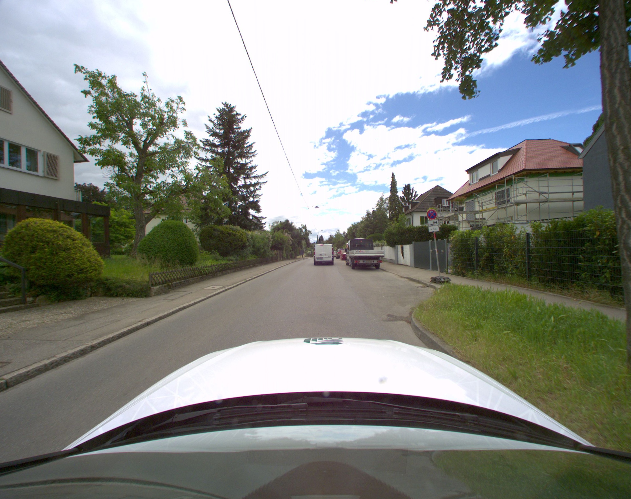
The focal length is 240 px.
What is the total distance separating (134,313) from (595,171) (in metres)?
19.7

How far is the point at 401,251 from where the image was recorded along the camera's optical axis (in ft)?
61.4

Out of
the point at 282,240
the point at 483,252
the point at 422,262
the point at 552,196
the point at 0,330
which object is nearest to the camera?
the point at 0,330

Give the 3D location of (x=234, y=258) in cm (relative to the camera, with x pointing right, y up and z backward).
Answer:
(-599, -69, -1645)

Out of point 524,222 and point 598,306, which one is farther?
point 524,222

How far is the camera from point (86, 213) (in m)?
12.9

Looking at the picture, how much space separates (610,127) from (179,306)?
8.05m

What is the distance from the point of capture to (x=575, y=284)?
5805 mm

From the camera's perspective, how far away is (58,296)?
6596 mm

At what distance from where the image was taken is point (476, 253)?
31.0 ft

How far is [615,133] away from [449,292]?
348 centimetres

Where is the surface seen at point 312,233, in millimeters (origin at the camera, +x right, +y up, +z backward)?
(-1563, 2985, -48485)

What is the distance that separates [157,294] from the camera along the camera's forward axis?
7943 mm

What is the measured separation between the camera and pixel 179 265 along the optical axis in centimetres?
1090

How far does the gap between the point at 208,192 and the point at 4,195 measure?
849 centimetres

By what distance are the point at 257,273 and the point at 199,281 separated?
392cm

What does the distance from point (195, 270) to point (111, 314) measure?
5339 millimetres

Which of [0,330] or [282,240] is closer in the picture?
[0,330]

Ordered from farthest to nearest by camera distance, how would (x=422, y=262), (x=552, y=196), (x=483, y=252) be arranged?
(x=552, y=196) → (x=422, y=262) → (x=483, y=252)

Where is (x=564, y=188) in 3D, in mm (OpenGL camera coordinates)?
(19285, 4655, -18627)

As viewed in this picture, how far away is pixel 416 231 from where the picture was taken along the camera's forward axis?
750 inches

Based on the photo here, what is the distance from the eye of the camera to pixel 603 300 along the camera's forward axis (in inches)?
198

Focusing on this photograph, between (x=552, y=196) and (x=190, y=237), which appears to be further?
(x=552, y=196)
